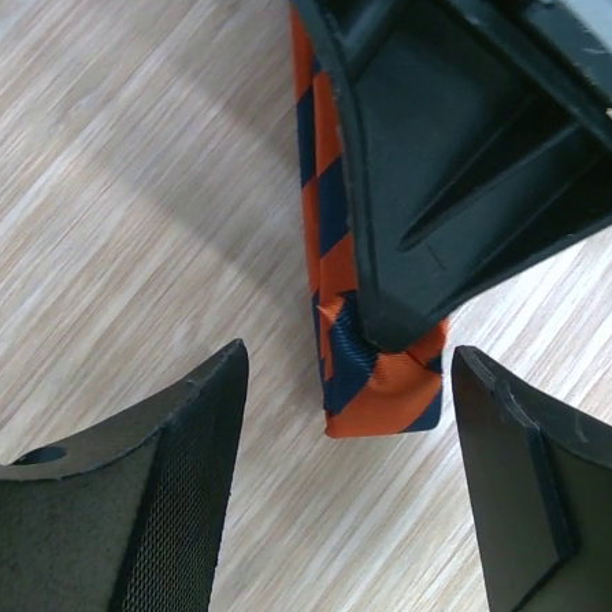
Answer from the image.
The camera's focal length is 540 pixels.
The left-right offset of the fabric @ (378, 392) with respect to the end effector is 7 millimeters right.
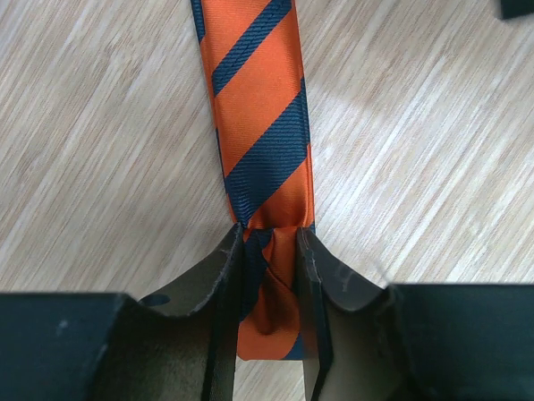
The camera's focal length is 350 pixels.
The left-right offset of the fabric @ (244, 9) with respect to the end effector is 10 millimeters left.
